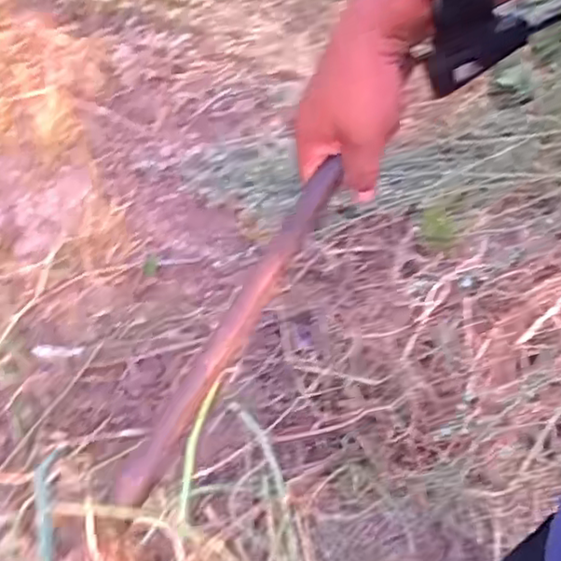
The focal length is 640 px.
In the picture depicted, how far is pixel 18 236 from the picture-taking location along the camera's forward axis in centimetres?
147.5

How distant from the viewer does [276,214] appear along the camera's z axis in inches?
61.34

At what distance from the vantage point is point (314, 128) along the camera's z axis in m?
0.471

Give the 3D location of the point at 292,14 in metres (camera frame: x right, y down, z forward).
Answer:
(0.028, -0.785, 1.982)

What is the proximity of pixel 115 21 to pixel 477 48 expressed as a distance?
1.787 meters

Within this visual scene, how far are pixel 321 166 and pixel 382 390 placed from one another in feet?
2.808

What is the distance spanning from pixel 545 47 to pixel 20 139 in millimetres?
1292

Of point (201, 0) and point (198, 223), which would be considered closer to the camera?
point (198, 223)

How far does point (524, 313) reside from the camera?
1398 millimetres

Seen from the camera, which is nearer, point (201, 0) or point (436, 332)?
point (436, 332)

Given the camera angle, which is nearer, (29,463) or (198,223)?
(29,463)

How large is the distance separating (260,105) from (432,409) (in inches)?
37.85

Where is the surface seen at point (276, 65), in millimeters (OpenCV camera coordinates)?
(-17, -600, 1865)

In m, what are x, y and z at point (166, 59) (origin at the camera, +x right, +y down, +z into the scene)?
(-0.333, -0.632, 1.879)

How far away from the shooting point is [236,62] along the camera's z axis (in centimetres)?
188.2

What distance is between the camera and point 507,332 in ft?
4.463

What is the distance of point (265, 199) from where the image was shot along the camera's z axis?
5.119 ft

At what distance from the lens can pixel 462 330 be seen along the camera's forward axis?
134.7 cm

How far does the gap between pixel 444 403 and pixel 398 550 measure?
0.933 ft

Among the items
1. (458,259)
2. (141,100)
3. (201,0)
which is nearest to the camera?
(458,259)

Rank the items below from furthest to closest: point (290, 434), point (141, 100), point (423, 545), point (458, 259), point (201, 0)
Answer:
1. point (201, 0)
2. point (141, 100)
3. point (458, 259)
4. point (290, 434)
5. point (423, 545)

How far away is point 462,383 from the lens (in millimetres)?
1255

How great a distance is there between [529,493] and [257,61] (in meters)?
1.331
